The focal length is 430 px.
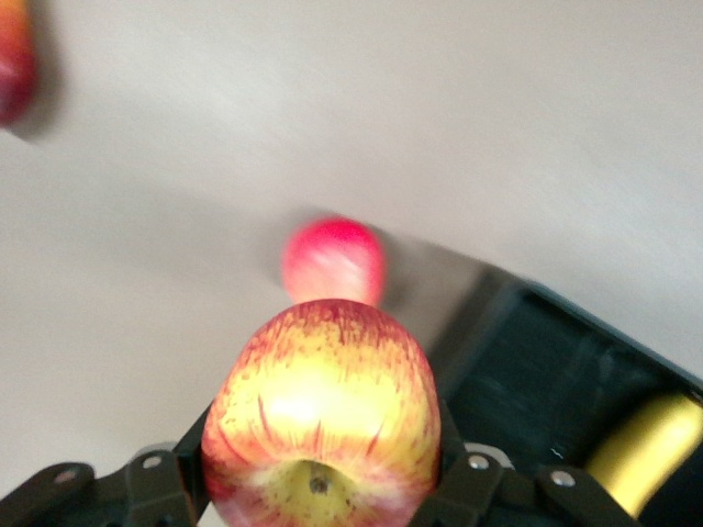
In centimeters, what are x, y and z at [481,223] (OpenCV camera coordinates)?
(10.3, -3.6, 34.5)

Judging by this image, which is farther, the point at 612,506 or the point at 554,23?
the point at 554,23

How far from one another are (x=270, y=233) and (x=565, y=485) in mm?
301

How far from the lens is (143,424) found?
16.37 inches

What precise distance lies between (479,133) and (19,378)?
1.602ft

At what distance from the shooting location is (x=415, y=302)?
364 mm

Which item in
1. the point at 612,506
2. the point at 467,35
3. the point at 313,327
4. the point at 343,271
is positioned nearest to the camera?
the point at 612,506

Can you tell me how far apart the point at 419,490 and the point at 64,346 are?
1.373 feet

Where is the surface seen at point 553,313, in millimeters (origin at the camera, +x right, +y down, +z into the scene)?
(166, 38, 355)

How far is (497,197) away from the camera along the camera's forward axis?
0.340 meters

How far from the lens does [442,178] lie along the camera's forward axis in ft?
1.118

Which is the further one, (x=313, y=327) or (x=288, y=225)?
(x=288, y=225)

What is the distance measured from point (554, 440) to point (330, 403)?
35.2 cm

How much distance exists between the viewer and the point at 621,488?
0.344 metres

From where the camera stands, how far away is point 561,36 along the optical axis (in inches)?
12.27

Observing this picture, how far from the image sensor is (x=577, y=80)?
0.317 m

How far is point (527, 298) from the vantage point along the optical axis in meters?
0.354

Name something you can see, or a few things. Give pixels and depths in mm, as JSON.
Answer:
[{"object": "pomegranate", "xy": [334, 260], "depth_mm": 294}, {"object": "apple", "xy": [325, 412], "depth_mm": 104}]
